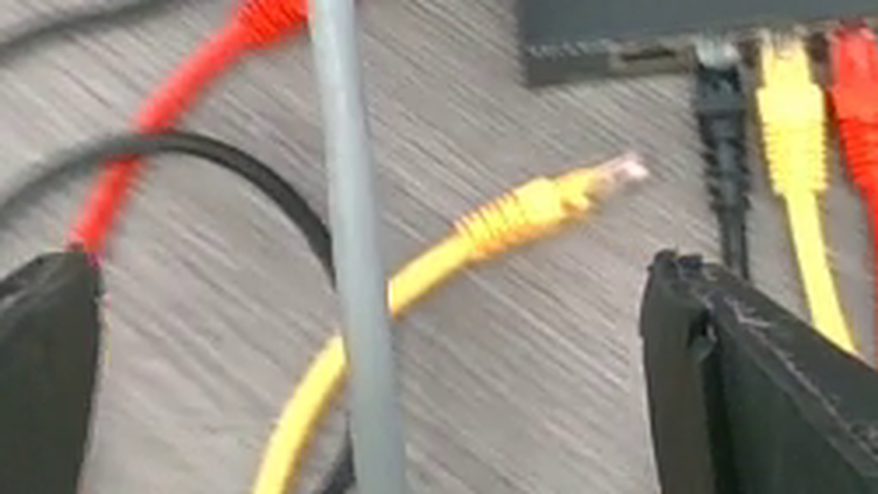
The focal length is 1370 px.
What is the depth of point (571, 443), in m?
0.291
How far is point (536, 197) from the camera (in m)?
0.295
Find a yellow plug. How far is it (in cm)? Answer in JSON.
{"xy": [550, 201], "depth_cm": 29.4}
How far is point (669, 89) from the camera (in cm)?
31.4
